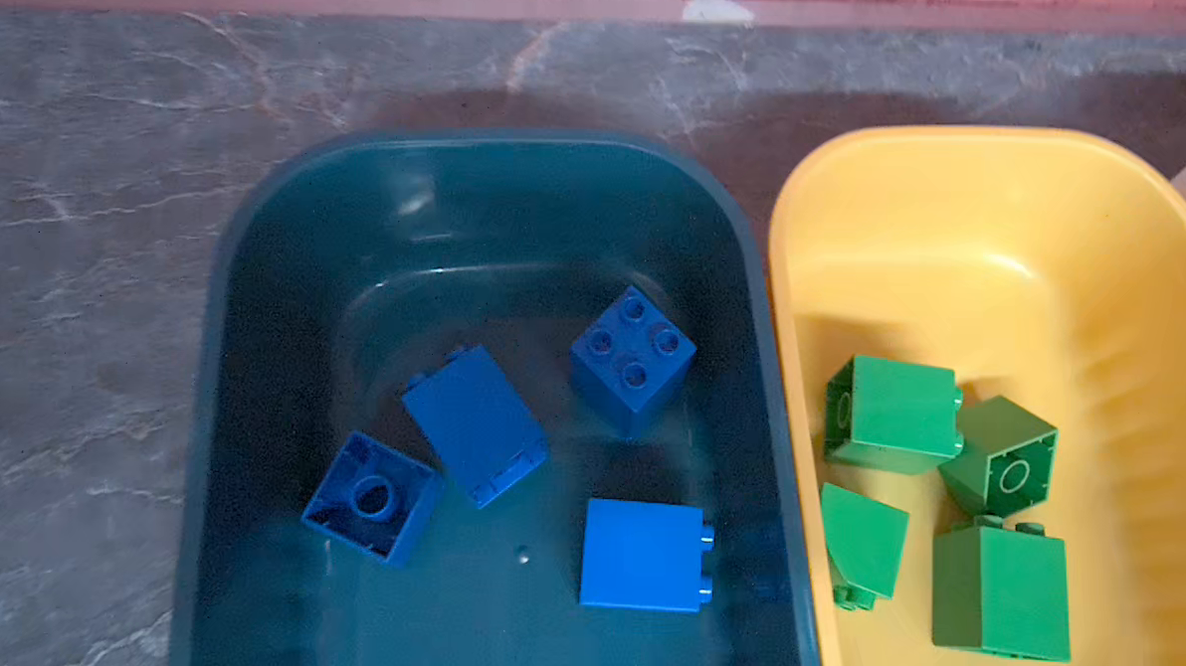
Cutting away the image from the bottom up, is the green lego at pixel (x=999, y=606) gone before the blue square brick at pixel (x=376, y=498)?
(A) yes
(B) no
Answer: A
If the robot kept only the left half of the image, would the green brick at pixel (x=867, y=527) still be visible?
(A) no
(B) yes
Answer: A
Reading the photo row by row from the bottom, which of the green lego at pixel (x=999, y=606) or the blue square brick at pixel (x=376, y=498) would you reach first?
(A) the green lego
(B) the blue square brick
Answer: A
Which side of the green lego at pixel (x=999, y=606), right or left in the camera view, faces away from the blue square brick at pixel (x=376, y=498)?
(A) left
(B) right
Answer: B
If you ran np.fliplr on the photo, which side would the green lego at pixel (x=999, y=606) appear on, right or left?
(A) right
(B) left
Answer: B
If I put my fingers on the left side of the green brick at pixel (x=867, y=527), from the camera's view, are they between the green brick at pixel (x=867, y=527) and the blue square brick at pixel (x=376, y=498)?
(A) no
(B) yes
Answer: B
